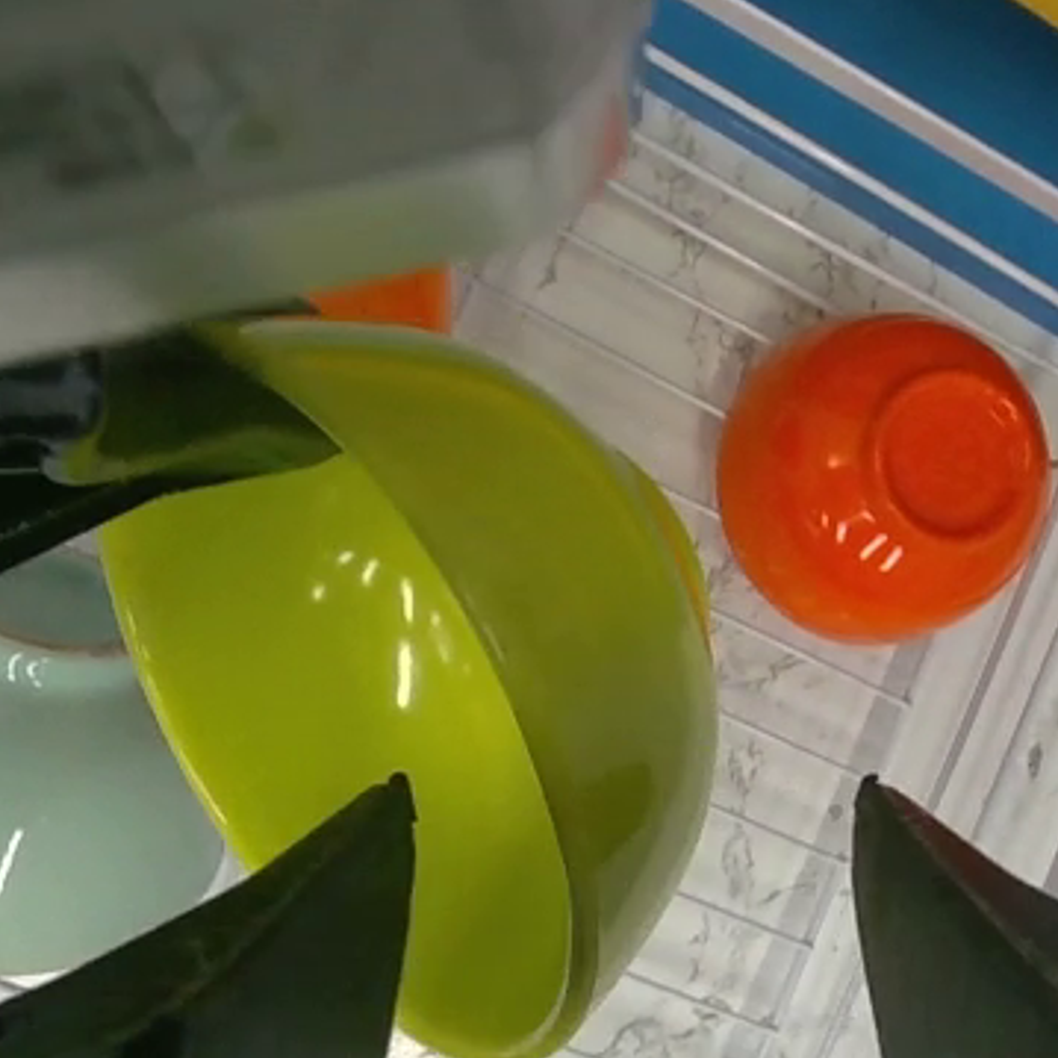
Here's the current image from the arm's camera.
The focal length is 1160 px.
Which sits closer to the camera, the orange bowl at (882,461) or the lime green bowl at (543,549), in this frame? Answer in a sentence. -> The lime green bowl is in front.
Judging by the image, how wide do you think the orange bowl at (882,461) is? [centimeters] Roughly is fine. Tell me briefly. -> Something like 10 cm.
What's the straight distance from the orange bowl at (882,461) over to the lime green bowl at (543,549)? [centimeters] Roughly is fine. Answer in a sentence. -> I'd say 22 cm.
